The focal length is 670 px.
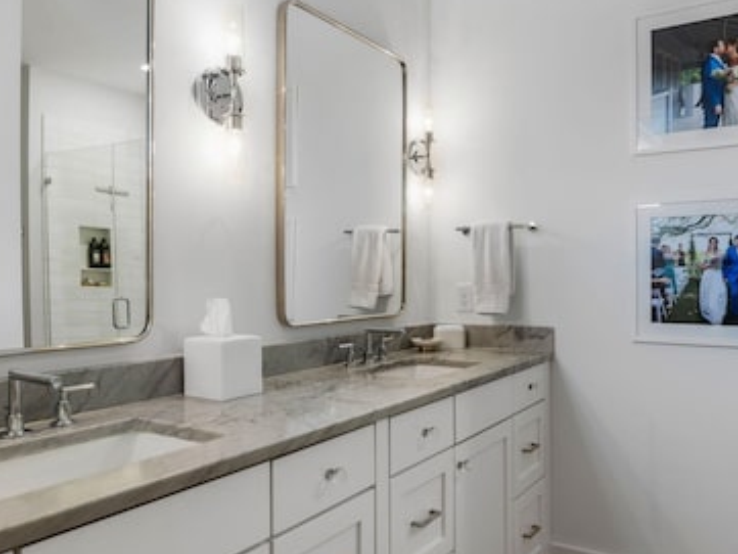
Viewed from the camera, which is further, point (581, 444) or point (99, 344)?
point (581, 444)

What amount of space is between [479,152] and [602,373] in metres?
1.03

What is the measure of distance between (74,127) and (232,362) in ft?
2.17

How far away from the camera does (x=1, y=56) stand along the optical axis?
141cm

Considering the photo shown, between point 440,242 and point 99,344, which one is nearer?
point 99,344

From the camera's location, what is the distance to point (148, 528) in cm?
101

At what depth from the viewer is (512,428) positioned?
2277 millimetres

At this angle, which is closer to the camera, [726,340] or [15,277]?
[15,277]

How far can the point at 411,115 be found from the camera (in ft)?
9.29

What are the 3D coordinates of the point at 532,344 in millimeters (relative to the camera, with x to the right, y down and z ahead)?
(659, 273, 2649)

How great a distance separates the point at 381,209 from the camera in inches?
102

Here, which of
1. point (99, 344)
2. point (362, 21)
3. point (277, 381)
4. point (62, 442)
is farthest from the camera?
point (362, 21)

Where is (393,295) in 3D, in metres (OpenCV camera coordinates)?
(0.10, 0.08, 2.65)

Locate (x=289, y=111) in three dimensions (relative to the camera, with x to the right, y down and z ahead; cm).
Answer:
(-25, -53, 217)

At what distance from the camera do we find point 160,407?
158 cm

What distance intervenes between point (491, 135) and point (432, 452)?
1482 mm

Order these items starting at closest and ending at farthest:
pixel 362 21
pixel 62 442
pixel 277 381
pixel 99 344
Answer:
pixel 62 442 → pixel 99 344 → pixel 277 381 → pixel 362 21

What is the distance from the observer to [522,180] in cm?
268

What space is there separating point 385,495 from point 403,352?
1113 millimetres

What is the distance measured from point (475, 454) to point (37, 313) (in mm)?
1270

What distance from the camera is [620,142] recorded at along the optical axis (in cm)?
247

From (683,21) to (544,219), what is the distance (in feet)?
2.77

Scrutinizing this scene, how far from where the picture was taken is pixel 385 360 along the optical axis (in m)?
2.45
